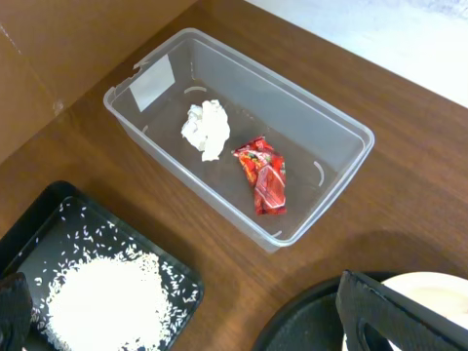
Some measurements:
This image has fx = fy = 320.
Horizontal move in the image needed to bring the shallow black rectangular bin at (11, 258) to the crumpled white tissue: right.
To place the crumpled red wrapper at the shallow black rectangular bin at (11, 258), the robot would have to move it horizontally to the left in the image.
The way the shallow black rectangular bin at (11, 258) must go, vertically in the frame, to land at the crumpled white tissue is up.
